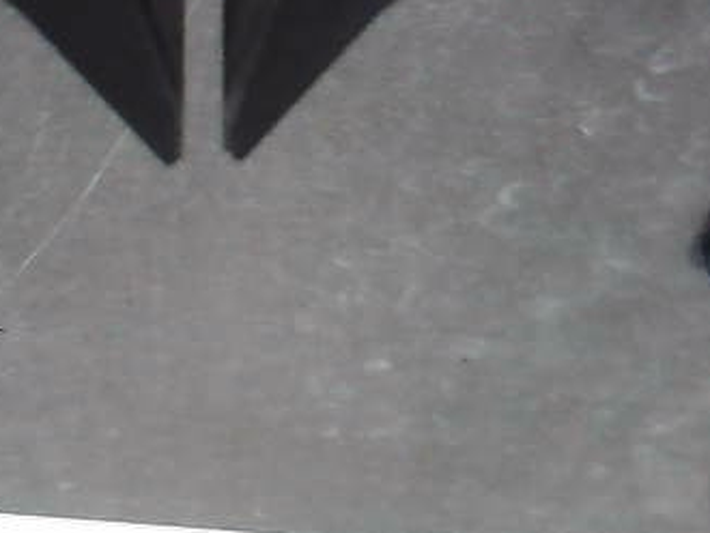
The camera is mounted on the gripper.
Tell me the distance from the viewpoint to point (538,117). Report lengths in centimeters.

33.4 cm.

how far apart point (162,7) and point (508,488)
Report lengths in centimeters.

54.5 cm.

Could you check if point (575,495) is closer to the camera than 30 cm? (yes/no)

No.

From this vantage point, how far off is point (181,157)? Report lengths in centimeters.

35.0 cm.

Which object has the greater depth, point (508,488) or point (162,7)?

Point (508,488).

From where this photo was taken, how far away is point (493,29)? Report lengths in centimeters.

30.3 cm.

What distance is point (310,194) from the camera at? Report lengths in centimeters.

36.8 cm.

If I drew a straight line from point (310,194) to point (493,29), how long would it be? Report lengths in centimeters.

9.6 cm.

